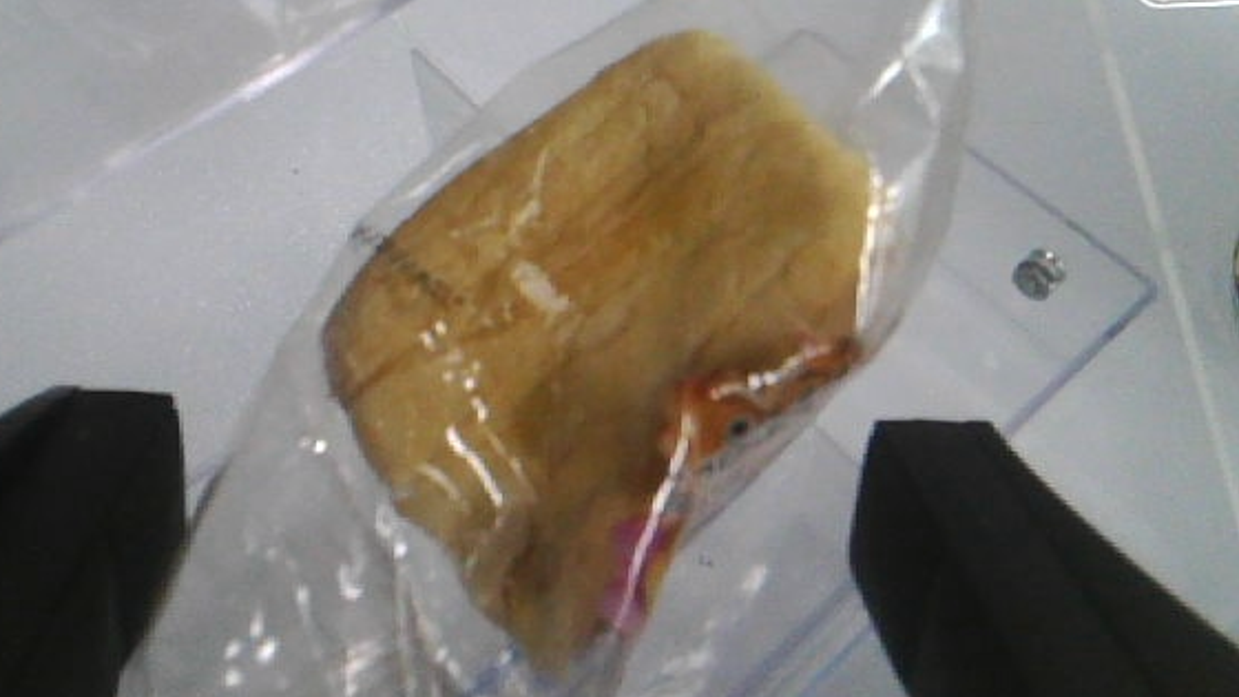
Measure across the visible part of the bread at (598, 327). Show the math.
Physical size: about 6.9 cm
Opposite edges: (426, 530), (792, 101)
Size in pixels = sqrt((792 - 426)^2 + (530 - 101)^2) = 564 px
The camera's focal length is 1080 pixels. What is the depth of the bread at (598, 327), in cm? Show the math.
Depth = focal length * physical size / size in pixels = 1080 * 6.9 / 564 = 13.2 cm
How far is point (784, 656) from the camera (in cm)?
27.4
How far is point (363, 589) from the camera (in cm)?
16.6
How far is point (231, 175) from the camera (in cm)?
35.6
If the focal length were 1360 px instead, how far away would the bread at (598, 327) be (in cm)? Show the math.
Depth = focal length * physical size / size in pixels = 1360 * 6.9 / 564 = 16.6 cm
